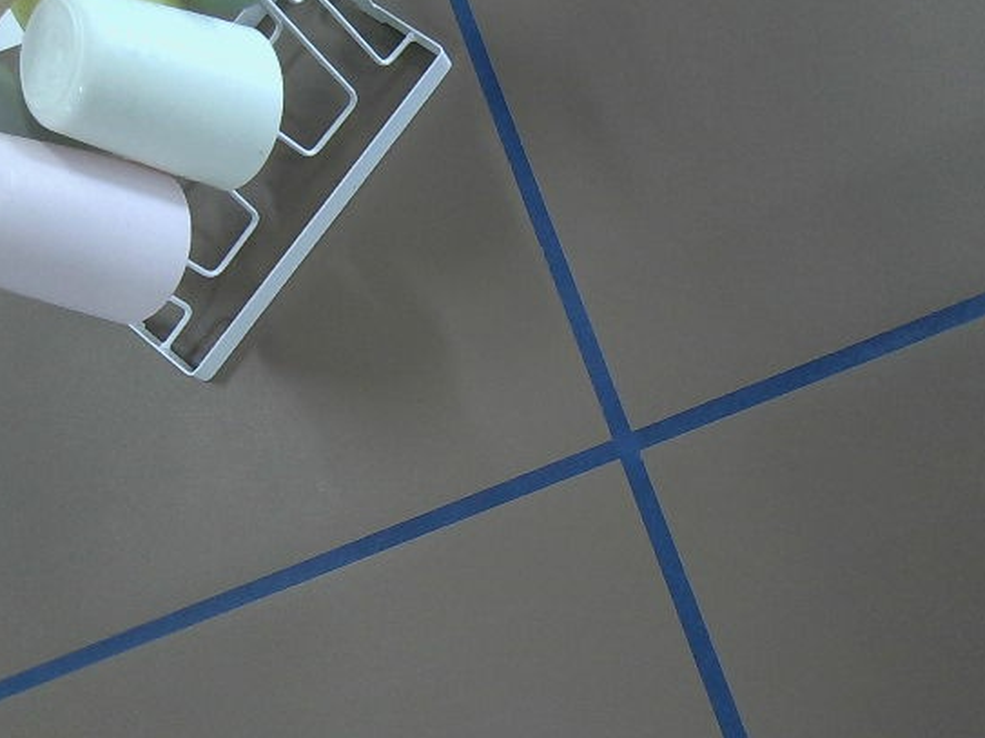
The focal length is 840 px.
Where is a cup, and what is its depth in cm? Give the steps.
Position in the image: (156, 84)
Endpoints: (131, 158), (171, 7)
Span in the image = √((171 − 131)² + (158 − 7)²) = 156 px
Physical span ≈ 6.5 cm
Depth = focal length × physical span / span in the image = 840 × 6.5 / 156 = 35.0 cm
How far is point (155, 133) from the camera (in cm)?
35.4
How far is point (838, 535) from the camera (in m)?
0.38
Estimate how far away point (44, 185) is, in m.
0.33
